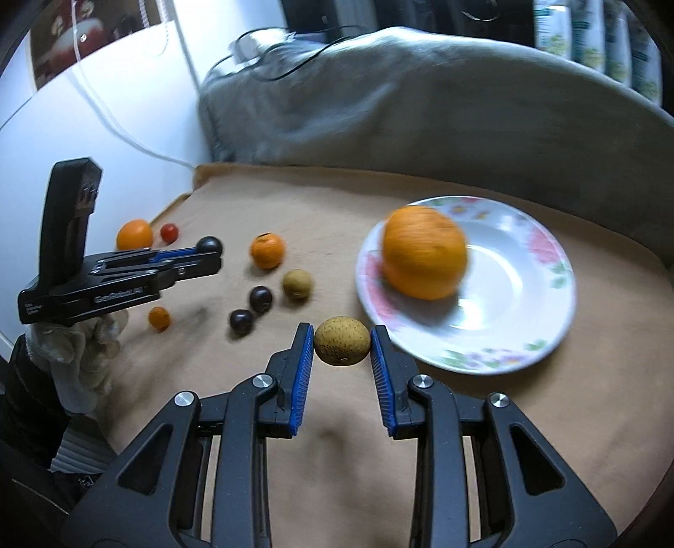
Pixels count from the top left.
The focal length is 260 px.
1. What's the depth of the surface at (x=497, y=234) in this frame?
approximately 8.4 inches
2. Can you tell me which is farther away, the surface at (x=219, y=409) or the surface at (x=278, y=249)?
the surface at (x=278, y=249)
3. Could you estimate how far the surface at (x=388, y=93) is from the camera?
approximately 9.0 inches
4. Camera-to-surface at (x=365, y=218) range?
approximately 11.4 inches
5. Depth reading at the surface at (x=377, y=339)?
approximately 4.3 inches
6. Compute the depth of the surface at (x=270, y=47) in camera coordinates.
approximately 10.5 inches
